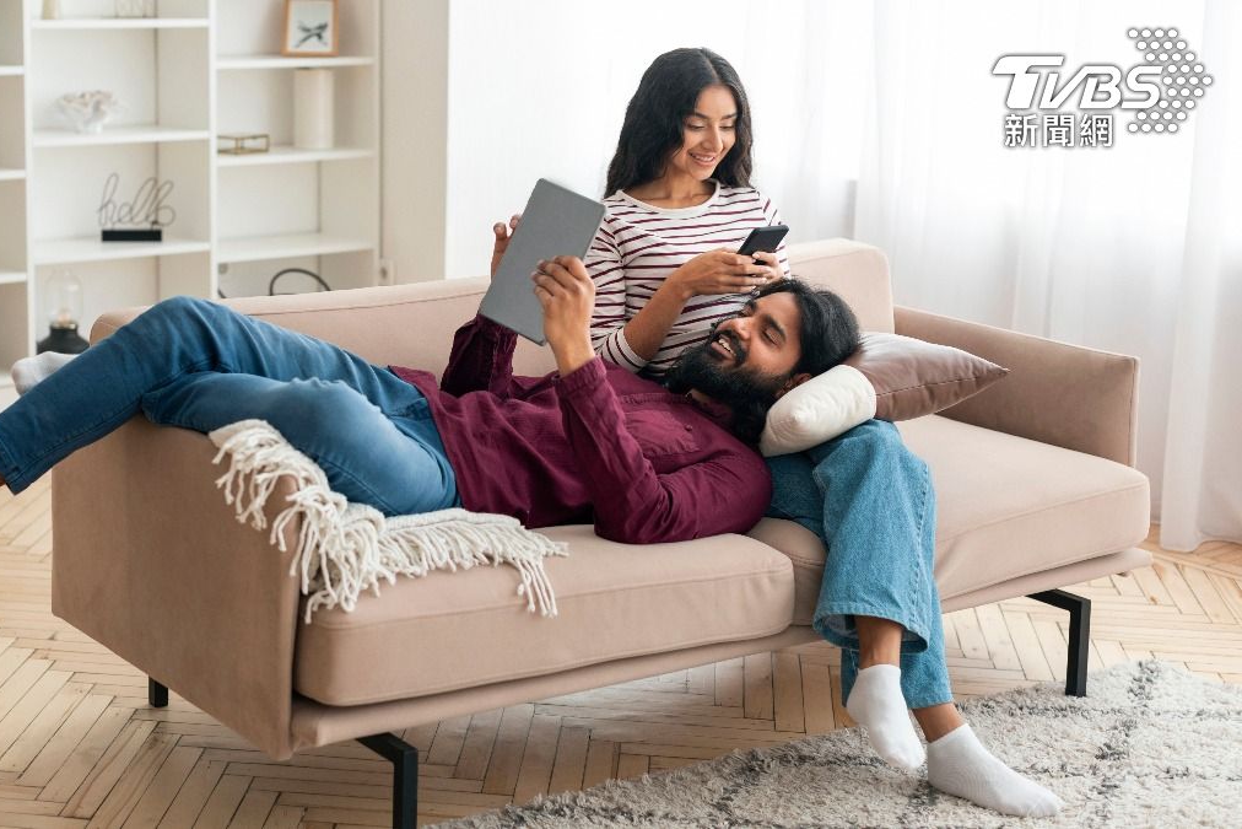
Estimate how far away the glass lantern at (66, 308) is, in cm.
521.9
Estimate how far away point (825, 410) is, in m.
2.922
